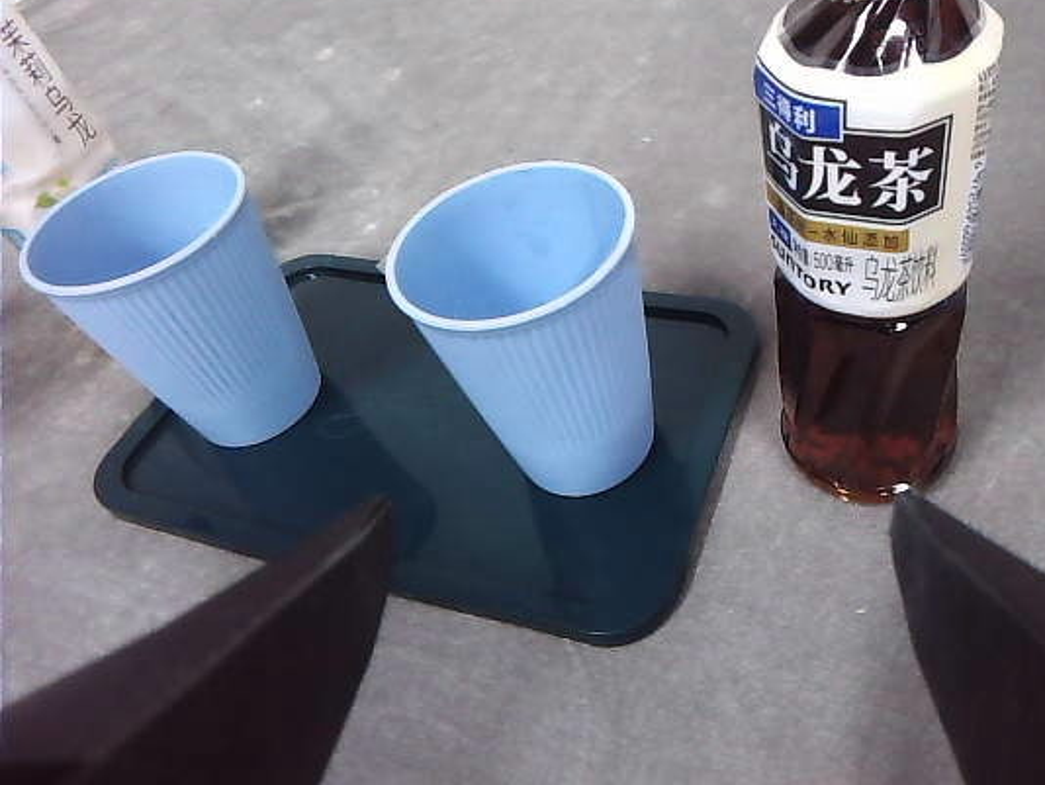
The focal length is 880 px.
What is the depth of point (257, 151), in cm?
55.6
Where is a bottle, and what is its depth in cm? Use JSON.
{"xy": [875, 65], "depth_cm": 19.8}
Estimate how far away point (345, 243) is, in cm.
47.5
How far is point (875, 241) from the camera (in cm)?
22.6
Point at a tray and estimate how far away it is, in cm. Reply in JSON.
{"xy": [593, 568], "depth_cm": 31.2}
